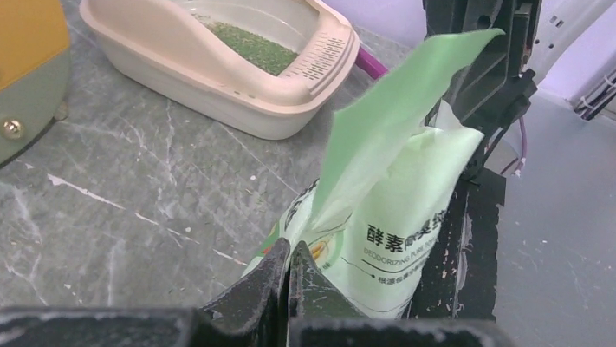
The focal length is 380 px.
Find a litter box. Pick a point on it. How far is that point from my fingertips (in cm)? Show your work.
Where the fingertips would meet: at (293, 248), depth ≈ 14.9 cm
Litter box: at (162, 48), depth ≈ 45.7 cm
Ahead = object depth - fingertip depth = 45.7 - 14.9 = 30.8 cm
Right of the fingertips ≈ -17.3 cm
Down from the fingertips ≈ -21.0 cm
Distance = √(ahead² + right² + down²) = √(30.8² + (-17.3)² + (-21.0)²) = 41.1 cm
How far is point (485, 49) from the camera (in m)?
0.255
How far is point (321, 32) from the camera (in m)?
0.573
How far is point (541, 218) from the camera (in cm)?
56.9
